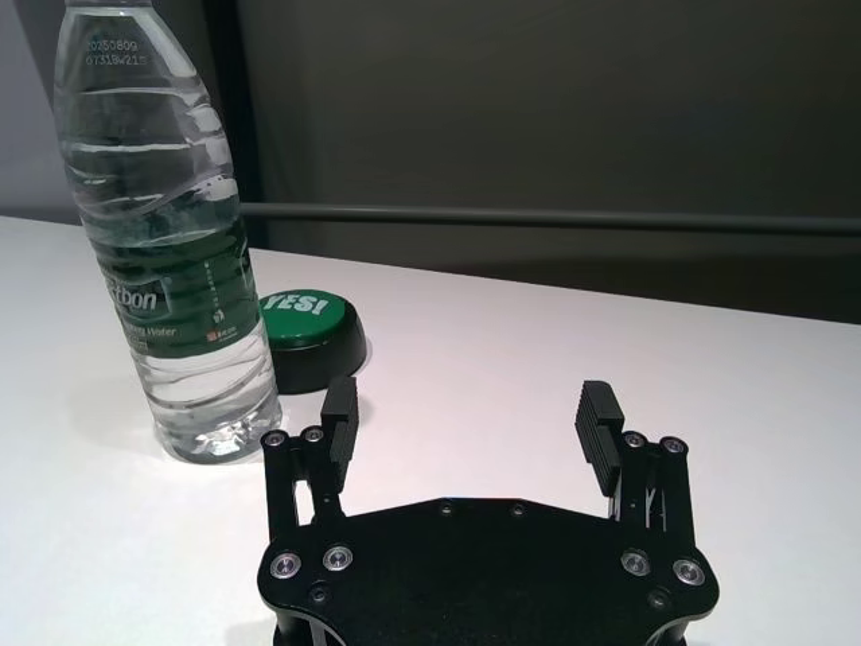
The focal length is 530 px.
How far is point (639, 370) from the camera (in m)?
0.358
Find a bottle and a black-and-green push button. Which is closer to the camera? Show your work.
Bottle: at (144, 151), depth ≈ 19.9 cm
Black-and-green push button: at (315, 333), depth ≈ 33.0 cm
Depths: 19.9 < 33.0
Closer to the camera: bottle
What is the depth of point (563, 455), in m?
0.289
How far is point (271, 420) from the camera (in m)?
0.294
